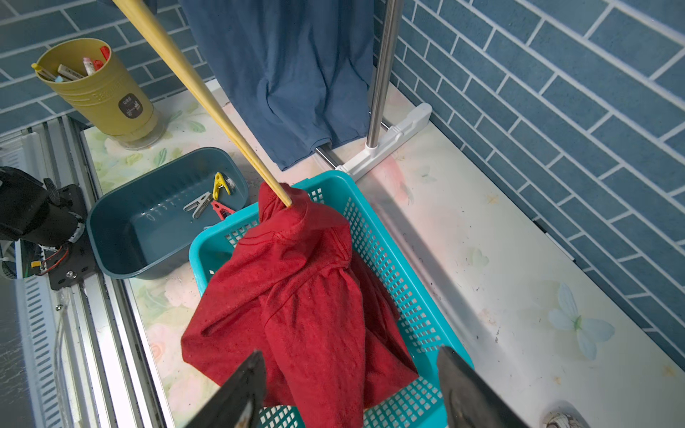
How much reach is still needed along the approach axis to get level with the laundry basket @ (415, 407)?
11.5 centimeters.

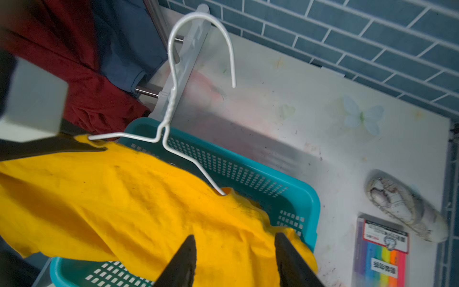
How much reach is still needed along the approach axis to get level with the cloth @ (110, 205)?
9.5 centimeters.

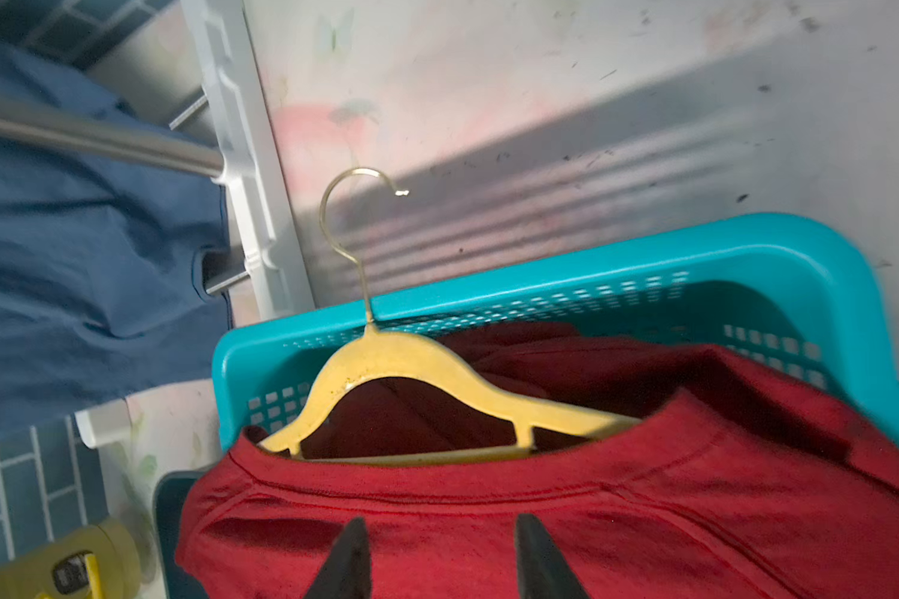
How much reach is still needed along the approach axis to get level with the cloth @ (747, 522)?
3.8 centimeters.

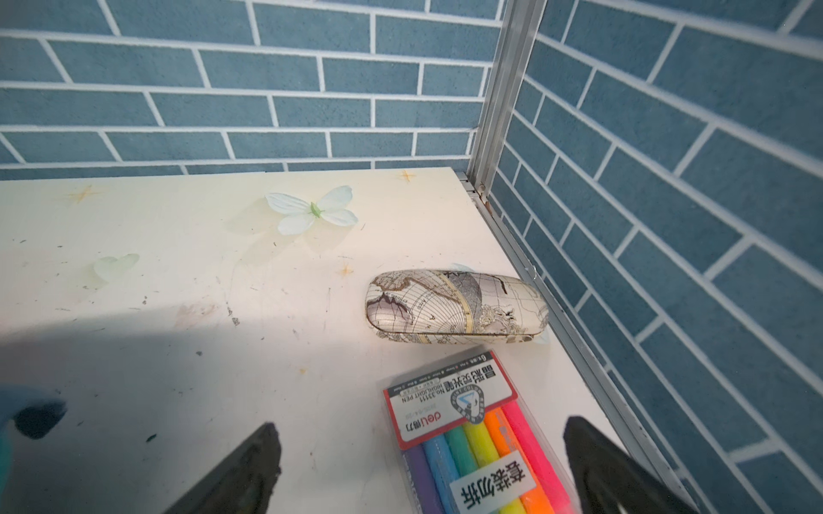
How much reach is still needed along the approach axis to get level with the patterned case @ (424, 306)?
12.8 centimeters.

